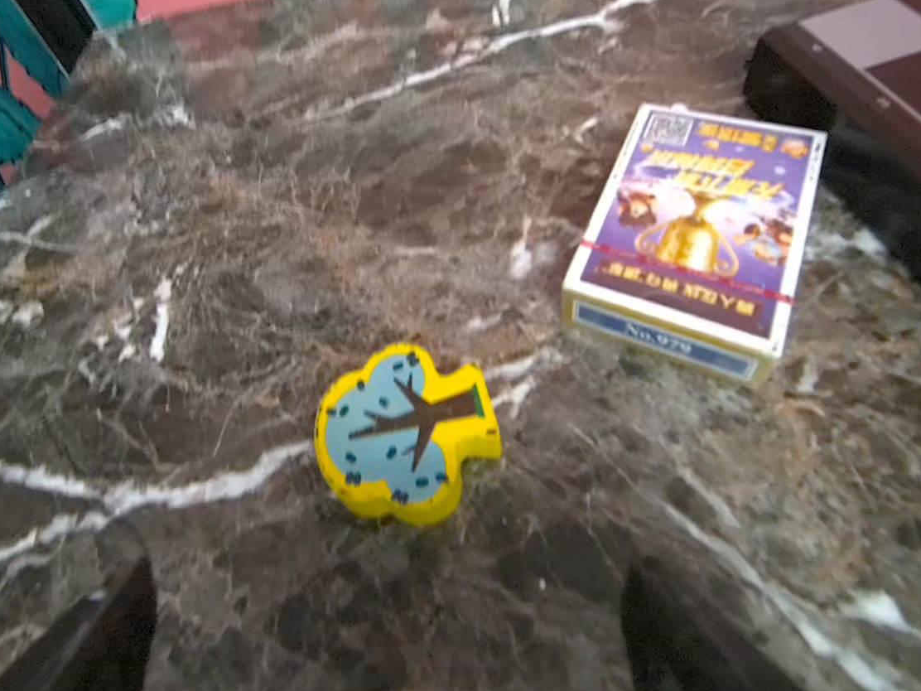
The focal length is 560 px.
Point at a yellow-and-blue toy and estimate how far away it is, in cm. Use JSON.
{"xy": [404, 445], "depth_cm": 16.3}
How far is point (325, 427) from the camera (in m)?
0.172
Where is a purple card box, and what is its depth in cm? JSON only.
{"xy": [692, 234], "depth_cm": 17.8}
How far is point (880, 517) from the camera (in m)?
0.138
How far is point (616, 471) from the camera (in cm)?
15.9
